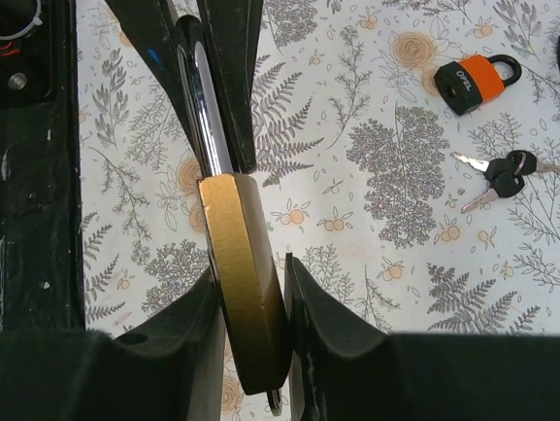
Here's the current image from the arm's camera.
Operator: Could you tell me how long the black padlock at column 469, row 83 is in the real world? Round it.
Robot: About 7 cm
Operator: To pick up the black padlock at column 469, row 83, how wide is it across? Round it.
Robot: About 4 cm
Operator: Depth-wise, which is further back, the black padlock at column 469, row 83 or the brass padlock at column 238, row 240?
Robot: The black padlock
